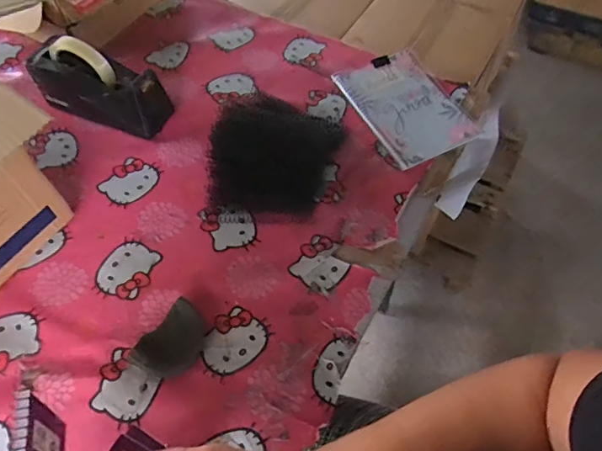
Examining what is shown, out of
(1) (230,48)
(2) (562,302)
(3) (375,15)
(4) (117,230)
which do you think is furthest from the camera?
(2) (562,302)

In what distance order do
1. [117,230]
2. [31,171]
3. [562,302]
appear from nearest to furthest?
[31,171], [117,230], [562,302]

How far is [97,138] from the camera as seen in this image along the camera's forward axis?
0.76 m

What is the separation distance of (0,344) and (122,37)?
1.811 ft

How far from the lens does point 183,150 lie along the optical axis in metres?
0.75

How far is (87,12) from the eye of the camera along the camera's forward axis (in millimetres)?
792

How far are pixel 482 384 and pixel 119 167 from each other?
597 millimetres

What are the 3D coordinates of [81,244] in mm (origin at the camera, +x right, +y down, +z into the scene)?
(-301, 26, 661)

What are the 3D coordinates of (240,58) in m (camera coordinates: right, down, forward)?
(-0.110, -0.304, 0.863)

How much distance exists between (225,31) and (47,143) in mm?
364

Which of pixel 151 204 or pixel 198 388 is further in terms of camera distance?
pixel 151 204

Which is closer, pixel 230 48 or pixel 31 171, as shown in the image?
pixel 31 171

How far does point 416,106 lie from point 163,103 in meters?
0.41

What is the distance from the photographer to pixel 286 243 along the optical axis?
2.135 ft

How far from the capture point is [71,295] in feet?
2.02

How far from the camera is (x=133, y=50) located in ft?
2.77

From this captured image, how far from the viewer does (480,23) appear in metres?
0.99

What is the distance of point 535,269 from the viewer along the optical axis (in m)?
1.33

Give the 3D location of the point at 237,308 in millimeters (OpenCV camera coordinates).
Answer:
(-81, 106, 605)

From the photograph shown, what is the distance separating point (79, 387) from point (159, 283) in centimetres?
14.8

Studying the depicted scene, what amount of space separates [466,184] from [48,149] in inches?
33.30

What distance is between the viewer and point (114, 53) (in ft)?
2.73
